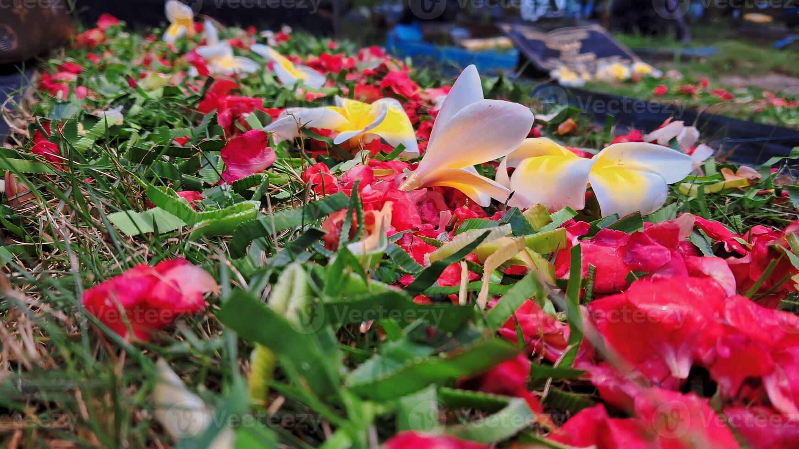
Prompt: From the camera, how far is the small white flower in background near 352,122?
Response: approx. 27.4 centimeters

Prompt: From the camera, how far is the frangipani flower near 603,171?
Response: approx. 22.8 centimeters

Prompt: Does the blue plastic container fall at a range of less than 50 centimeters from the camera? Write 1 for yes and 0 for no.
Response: 0

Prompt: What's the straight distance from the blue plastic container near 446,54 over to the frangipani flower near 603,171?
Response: approx. 82.3 centimeters

